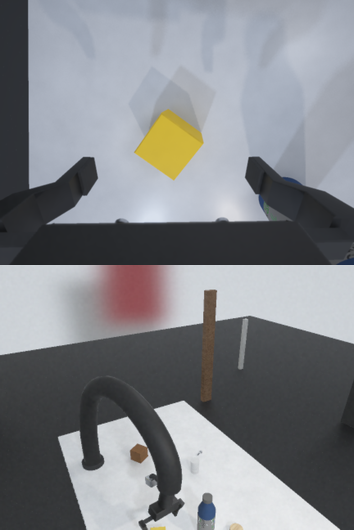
Query: Checking: how far is the cube located at (x=169, y=144) from my camera right now? Answer in centimeters.
Result: about 15.6 cm
Query: What margin of depth does the spot at pixel (x=3, y=29) have over the spot at pixel (x=310, y=94)? Answer in centimeters.
Result: about 75.0 cm
Query: how far away is the spot at pixel (x=284, y=218) from the camera in this shot
Answer in centimeters.
Result: about 15.5 cm
Query: is the spot at pixel (x=278, y=30) behind the spot at pixel (x=124, y=150) depth-wise
Reply YES or NO.
Result: NO
